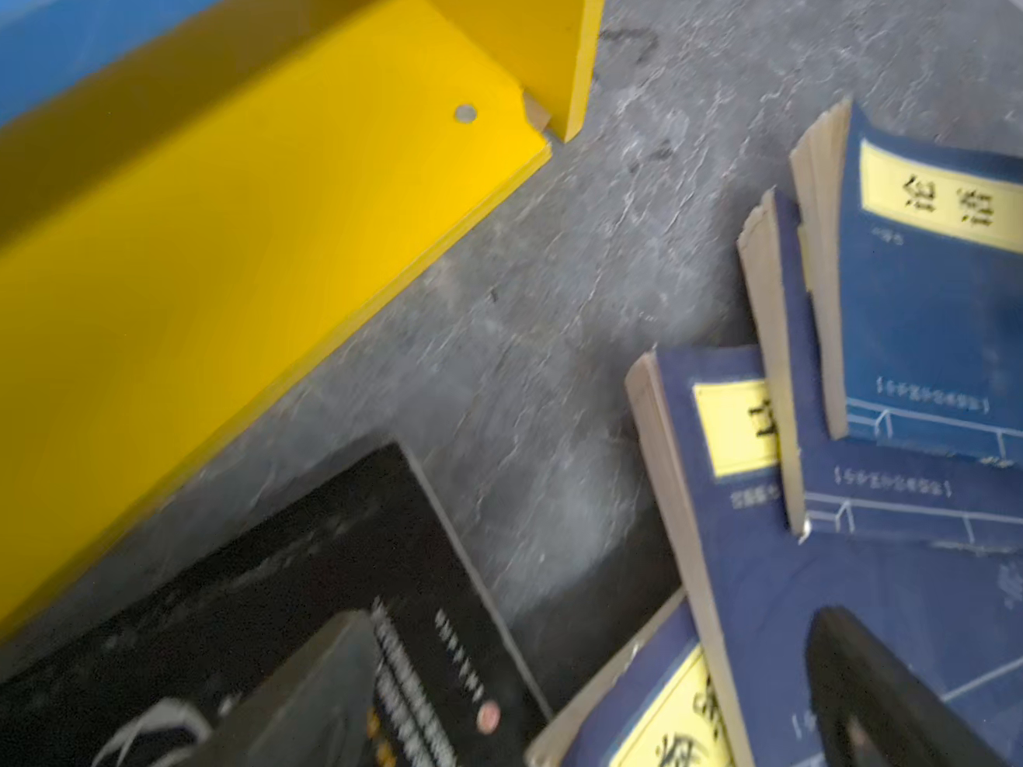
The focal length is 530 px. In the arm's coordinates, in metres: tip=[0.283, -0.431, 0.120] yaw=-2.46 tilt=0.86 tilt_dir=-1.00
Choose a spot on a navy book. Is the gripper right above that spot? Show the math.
Navy book: at (631, 754)
Where the gripper would land: (541, 611)
Gap right in the image ≈ 0.025 m
Gap up in the image ≈ -0.033 m
Image right, in the arm's axes = (cos(yaw), sin(yaw)) = (cos(-2.46), sin(-2.46)) = (-0.777, -0.630)
Image up, in the arm's axes = (-sin(yaw), cos(yaw)) = (0.630, -0.777)
Move = gap right × image right + gap up × image up = 0.025 × (-0.777, -0.630) + (-0.033) × (0.630, -0.777) = (-0.040, 0.010) m
Goal = tip + move = (0.283, -0.431) + (-0.040, 0.010) = (0.243, -0.421) m
Length of the move = √((-0.040)² + 0.010²) = 0.041 m
Lined up (within 0.02 m)? 0.041 ≥ 0.02, so no
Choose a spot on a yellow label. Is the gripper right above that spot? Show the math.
Yellow label: at (957, 205)
Where the gripper would land: (541, 611)
Gap right in the image ≈ 0.172 m
Gap up in the image ≈ 0.147 m
Image right, in the arm's axes = (cos(yaw), sin(yaw)) = (cos(-2.46), sin(-2.46)) = (-0.777, -0.630)
Image up, in the arm's axes = (-sin(yaw), cos(yaw)) = (0.630, -0.777)
Move = gap right × image right + gap up × image up = 0.172 × (-0.777, -0.630) + 0.147 × (0.630, -0.777) = (-0.041, -0.223) m
Goal = tip + move = (0.283, -0.431) + (-0.041, -0.223) = (0.242, -0.654) m
Length of the move = √((-0.041)² + (-0.223)²) = 0.227 m
Lined up (within 0.02 m)? 0.227 ≥ 0.02, so no
